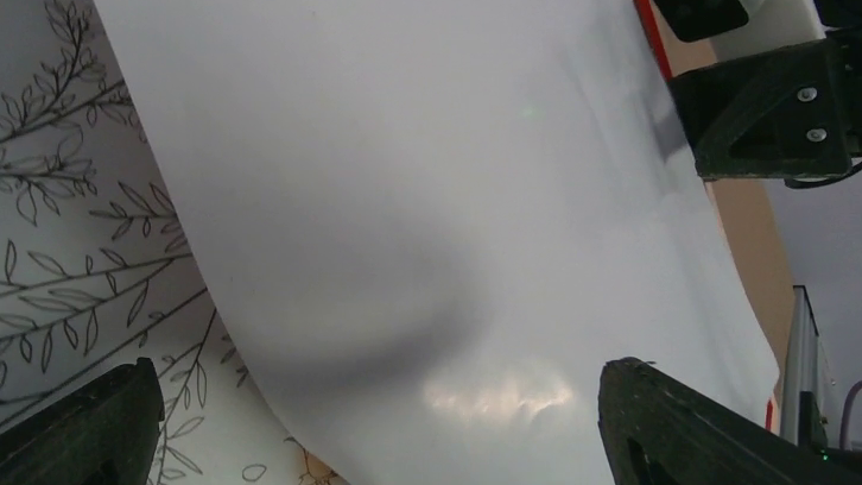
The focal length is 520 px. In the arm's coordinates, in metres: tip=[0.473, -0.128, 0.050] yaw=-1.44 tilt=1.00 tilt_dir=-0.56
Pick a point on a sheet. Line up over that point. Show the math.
Sheet: at (451, 228)
Where the gripper would land: (266, 380)
Offset right in the image: about 0.068 m
Offset up in the image: about 0.046 m
Image right, in the arm's axes = (cos(yaw), sin(yaw)) = (cos(-1.44), sin(-1.44)) = (0.130, -0.991)
Image up, in the arm's axes = (-sin(yaw), cos(yaw)) = (0.991, 0.130)
Move = offset right * image right + offset up * image up = 0.068 * (0.130, -0.991) + 0.046 * (0.991, 0.130) = (0.054, -0.061) m
Target = tip + move = (0.473, -0.128) + (0.054, -0.061) = (0.527, -0.189) m
Distance to move = sqrt(0.054^2 + (-0.061)^2) = 0.081 m
Lined up before the move (within 0.02 m)? 0.081 >= 0.02, so no
